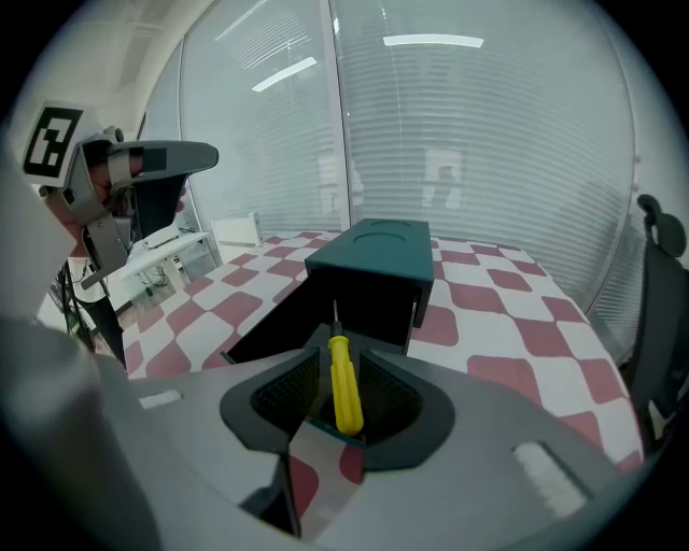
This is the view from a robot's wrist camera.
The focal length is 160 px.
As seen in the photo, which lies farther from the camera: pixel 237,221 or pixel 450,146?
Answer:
pixel 237,221
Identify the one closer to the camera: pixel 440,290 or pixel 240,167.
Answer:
pixel 440,290
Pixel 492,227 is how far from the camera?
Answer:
35.6 cm
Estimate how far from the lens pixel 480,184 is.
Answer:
31.9 cm
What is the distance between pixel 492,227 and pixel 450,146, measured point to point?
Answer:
24.6 cm
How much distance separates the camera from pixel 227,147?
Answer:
50.7 cm
